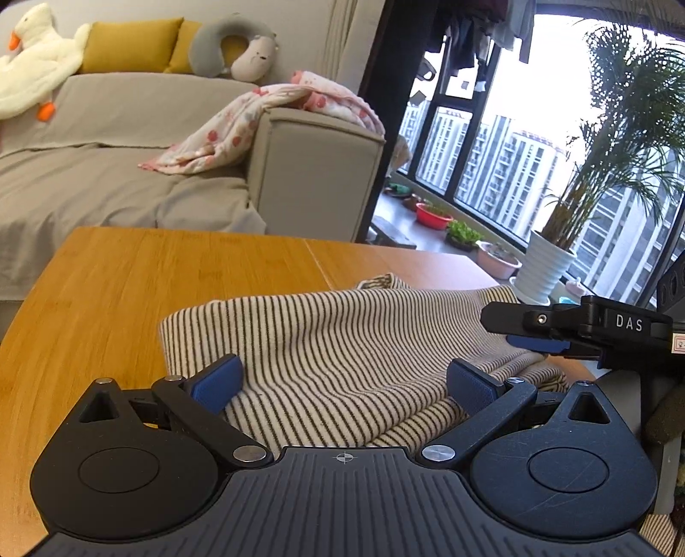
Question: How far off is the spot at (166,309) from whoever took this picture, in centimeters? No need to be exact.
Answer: Roughly 21 centimeters from the viewpoint.

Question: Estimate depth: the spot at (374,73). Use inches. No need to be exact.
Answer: Maybe 37 inches.

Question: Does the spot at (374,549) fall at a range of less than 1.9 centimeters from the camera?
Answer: no

